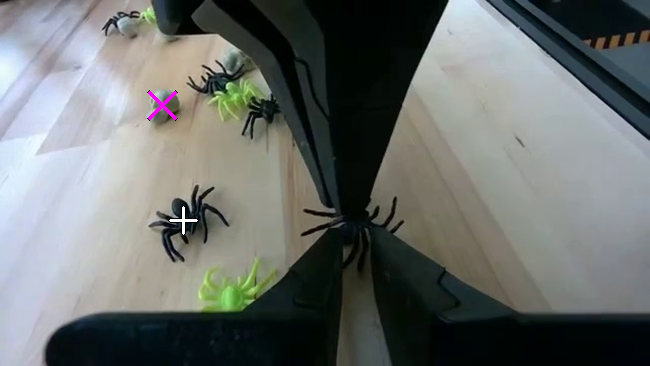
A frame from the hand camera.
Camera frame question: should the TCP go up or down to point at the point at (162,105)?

Up

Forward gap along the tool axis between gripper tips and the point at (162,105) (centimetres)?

7.8 cm

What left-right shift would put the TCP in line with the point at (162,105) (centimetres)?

Left: 9.7 cm

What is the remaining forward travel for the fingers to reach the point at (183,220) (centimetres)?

1.7 cm

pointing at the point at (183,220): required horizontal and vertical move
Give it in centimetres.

Left: 6.6 cm, up: 0.0 cm

